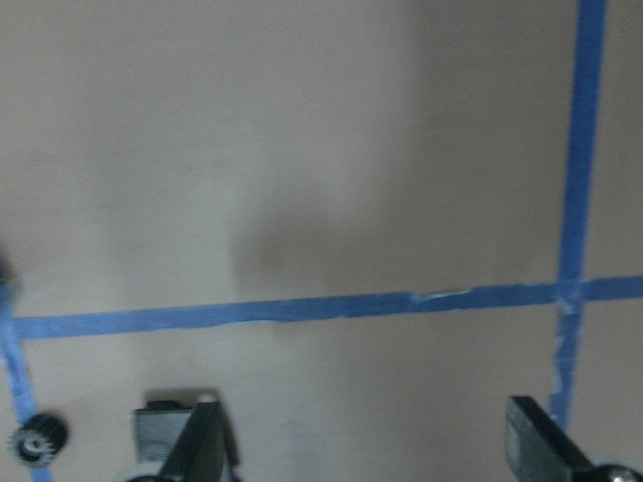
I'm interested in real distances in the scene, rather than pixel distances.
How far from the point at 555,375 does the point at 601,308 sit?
3.5cm

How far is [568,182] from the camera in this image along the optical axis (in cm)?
18.1

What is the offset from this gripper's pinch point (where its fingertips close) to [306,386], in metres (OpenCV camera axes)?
(-0.020, 0.007, 0.048)

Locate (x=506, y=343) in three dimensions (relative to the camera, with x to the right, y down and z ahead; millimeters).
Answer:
(78, 43, 200)

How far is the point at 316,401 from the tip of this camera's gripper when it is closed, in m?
0.054

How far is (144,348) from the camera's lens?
0.205 metres

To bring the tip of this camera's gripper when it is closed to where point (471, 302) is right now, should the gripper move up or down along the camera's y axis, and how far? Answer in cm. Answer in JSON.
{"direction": "up", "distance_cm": 3.2}

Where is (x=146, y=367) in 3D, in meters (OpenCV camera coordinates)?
(-0.079, 0.055, 0.208)

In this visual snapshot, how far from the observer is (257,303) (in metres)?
0.198

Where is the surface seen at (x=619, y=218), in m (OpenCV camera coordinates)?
(0.117, -0.010, 0.184)

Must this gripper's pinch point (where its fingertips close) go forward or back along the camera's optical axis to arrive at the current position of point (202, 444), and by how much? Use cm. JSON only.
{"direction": "back", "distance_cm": 3.8}

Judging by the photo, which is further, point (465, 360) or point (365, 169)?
point (465, 360)

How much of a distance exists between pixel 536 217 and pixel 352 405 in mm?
113

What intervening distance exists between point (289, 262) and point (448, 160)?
0.075 metres

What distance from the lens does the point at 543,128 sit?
176 mm

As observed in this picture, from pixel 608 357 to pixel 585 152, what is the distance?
0.297ft

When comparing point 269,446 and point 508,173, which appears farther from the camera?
point 269,446

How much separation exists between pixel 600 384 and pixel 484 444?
0.057 m

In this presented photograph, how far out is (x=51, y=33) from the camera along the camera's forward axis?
0.564 feet

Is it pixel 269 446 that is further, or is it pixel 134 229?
pixel 269 446

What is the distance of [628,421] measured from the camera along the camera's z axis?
209 millimetres

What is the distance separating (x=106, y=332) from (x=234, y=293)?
60mm

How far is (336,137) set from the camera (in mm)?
179

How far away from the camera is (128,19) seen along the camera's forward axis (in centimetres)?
17.0

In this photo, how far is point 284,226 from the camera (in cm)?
18.9
